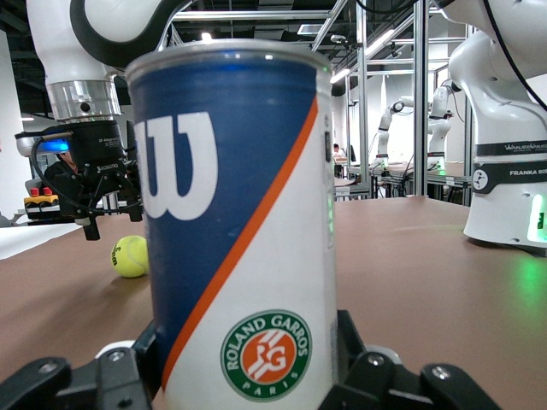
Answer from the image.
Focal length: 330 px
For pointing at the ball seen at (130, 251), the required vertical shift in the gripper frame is down.
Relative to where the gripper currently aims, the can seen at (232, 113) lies 0.001 metres to the left and 0.094 metres up.
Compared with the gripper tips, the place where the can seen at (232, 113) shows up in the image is higher.
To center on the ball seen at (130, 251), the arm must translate left.
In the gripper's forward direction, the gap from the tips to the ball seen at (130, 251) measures 0.360 metres.
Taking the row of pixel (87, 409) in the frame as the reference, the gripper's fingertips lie above it.
